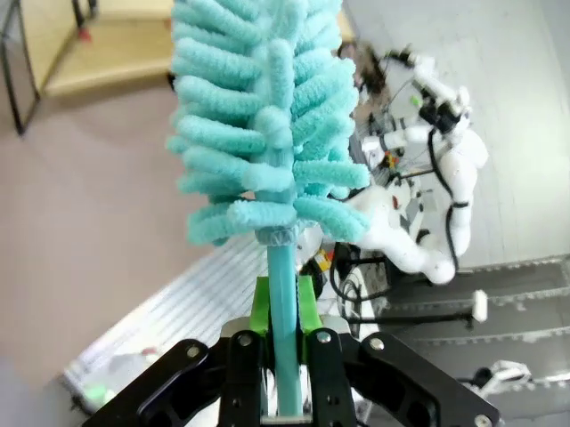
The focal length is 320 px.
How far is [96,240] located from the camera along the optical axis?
1.720 feet

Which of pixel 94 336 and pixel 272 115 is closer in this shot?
pixel 272 115

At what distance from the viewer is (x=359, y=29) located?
3.075 metres

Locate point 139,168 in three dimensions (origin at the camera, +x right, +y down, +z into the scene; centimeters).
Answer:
(-30.5, -10.3, 62.0)

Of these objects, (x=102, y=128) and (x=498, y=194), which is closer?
(x=102, y=128)

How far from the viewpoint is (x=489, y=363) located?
242.7 centimetres

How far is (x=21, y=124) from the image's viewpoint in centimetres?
41.1

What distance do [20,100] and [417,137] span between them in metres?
2.010

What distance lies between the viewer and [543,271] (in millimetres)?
3052

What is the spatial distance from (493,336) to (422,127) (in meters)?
2.313

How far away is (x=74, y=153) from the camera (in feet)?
1.645

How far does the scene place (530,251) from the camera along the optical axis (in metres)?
3.257

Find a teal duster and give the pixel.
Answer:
(267,133)

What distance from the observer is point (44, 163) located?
1.472 ft

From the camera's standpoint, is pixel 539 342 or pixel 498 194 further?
pixel 498 194

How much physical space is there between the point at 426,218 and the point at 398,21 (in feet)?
6.986

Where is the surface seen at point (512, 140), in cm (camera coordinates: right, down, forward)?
(244.9, -83.6, 283.4)

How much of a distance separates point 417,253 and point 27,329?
3.772 feet
